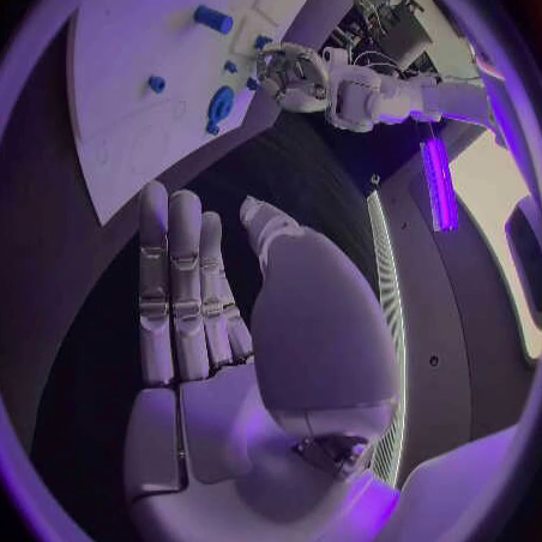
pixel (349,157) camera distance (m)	2.25
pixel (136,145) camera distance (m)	0.13
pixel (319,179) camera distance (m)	1.59
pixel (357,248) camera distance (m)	1.62
